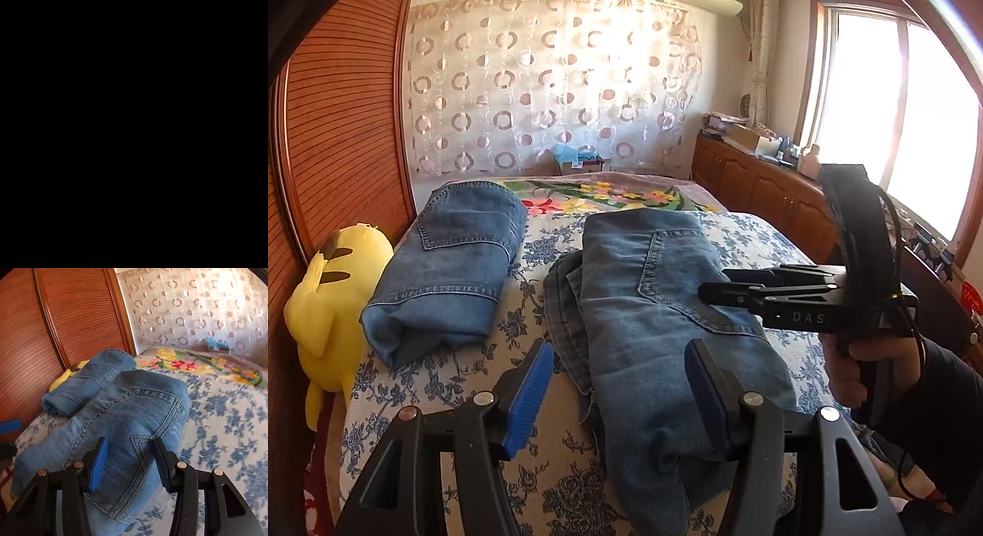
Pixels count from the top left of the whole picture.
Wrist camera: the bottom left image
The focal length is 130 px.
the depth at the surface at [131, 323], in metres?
Approx. 2.047 metres
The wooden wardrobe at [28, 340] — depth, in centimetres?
Approx. 53.2 centimetres
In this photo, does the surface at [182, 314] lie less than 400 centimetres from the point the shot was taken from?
Yes
